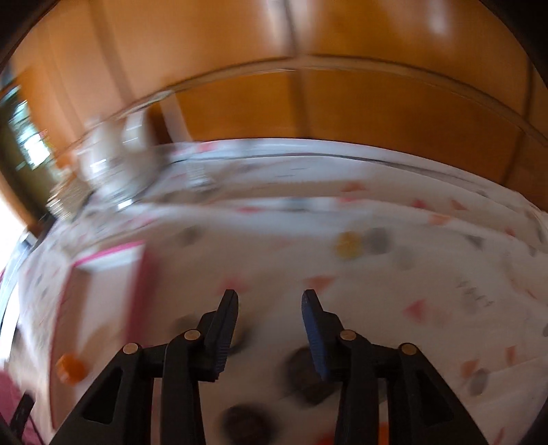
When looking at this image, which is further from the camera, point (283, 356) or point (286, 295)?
point (286, 295)

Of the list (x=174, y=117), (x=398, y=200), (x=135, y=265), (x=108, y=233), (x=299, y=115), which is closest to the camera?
(x=135, y=265)

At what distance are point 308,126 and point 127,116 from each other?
352 mm

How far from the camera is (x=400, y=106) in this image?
204 mm

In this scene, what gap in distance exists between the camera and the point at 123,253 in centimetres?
23.0

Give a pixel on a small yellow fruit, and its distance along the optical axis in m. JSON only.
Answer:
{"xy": [349, 244], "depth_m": 0.188}

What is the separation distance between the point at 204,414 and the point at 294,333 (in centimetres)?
11.0

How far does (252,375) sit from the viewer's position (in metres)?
0.147

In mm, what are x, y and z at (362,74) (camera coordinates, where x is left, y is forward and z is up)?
(-122, 193, 214)

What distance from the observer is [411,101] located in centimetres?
19.0

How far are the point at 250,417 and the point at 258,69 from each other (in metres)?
0.405

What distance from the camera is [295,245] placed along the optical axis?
0.216 m

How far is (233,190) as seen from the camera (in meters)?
0.288

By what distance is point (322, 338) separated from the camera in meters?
0.072

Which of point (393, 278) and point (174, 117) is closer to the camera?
point (393, 278)

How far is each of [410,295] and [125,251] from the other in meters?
0.329

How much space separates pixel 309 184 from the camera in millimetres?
264

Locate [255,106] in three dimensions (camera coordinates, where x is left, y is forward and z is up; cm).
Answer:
(2.2, 28.7, 20.8)
